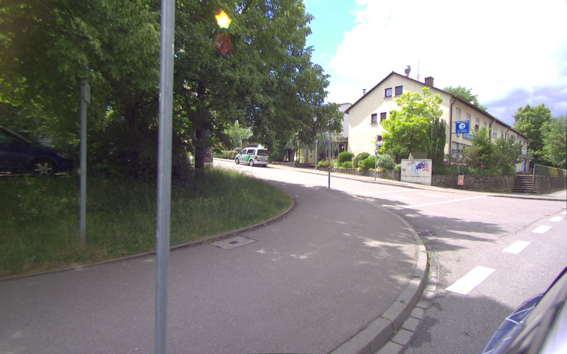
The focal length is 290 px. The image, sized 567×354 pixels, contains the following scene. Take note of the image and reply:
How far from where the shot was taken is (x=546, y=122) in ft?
180

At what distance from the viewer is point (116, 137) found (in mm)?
8571

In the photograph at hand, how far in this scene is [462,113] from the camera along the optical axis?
26595mm

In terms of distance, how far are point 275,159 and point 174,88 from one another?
3121 cm

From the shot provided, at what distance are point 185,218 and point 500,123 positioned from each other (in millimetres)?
42872

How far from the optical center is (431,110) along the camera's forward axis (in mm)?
23524

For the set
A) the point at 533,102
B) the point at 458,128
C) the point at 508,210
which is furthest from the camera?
the point at 533,102

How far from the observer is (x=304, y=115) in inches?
413

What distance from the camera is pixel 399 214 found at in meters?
9.52

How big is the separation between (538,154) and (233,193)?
68.1 metres

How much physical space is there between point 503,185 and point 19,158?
27.3 m

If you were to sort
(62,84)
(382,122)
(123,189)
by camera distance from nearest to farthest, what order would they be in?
(62,84) < (123,189) < (382,122)

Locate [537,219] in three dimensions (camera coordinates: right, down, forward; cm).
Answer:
(836, 142, 952)

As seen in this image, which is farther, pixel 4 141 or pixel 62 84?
pixel 4 141

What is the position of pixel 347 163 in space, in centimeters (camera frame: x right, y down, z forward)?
(595, -84, 2587)

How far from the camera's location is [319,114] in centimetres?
1088

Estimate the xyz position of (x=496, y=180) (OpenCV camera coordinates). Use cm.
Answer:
(1563, 48, 2117)

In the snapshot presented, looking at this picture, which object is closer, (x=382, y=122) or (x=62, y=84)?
(x=62, y=84)

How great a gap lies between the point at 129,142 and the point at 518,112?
72667mm

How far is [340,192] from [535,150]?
59.8 m

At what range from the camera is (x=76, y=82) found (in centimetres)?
480

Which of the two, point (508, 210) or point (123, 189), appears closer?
point (123, 189)

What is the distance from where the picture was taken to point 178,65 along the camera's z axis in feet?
5.84
